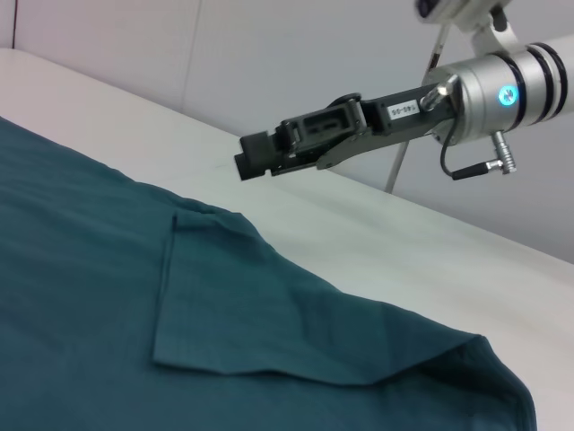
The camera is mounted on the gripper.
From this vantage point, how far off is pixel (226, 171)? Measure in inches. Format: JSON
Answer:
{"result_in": 27.3}
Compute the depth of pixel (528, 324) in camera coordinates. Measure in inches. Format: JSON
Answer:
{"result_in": 19.5}
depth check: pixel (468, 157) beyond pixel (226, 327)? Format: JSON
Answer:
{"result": true}
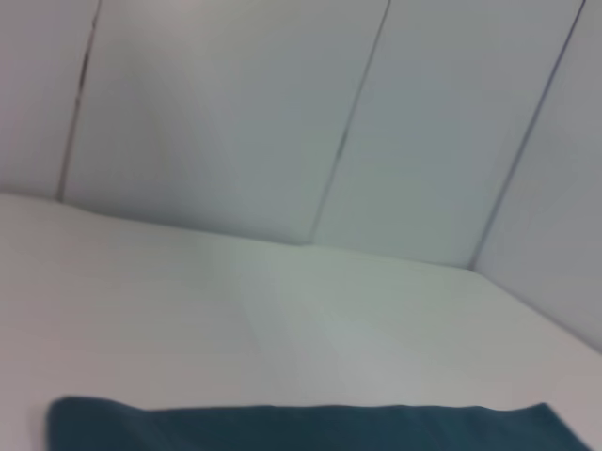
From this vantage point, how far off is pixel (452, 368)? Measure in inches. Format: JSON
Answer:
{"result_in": 26.7}
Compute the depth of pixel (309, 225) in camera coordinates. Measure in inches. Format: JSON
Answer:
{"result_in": 37.1}
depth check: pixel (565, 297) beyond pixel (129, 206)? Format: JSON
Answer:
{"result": true}
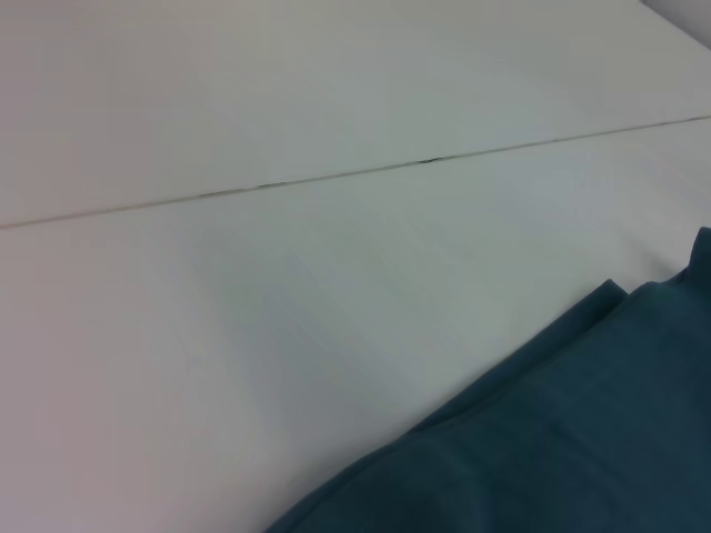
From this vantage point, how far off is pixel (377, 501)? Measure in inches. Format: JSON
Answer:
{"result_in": 8.9}
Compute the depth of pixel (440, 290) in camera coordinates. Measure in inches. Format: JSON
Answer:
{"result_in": 12.5}
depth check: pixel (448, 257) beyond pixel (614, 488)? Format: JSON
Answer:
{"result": true}
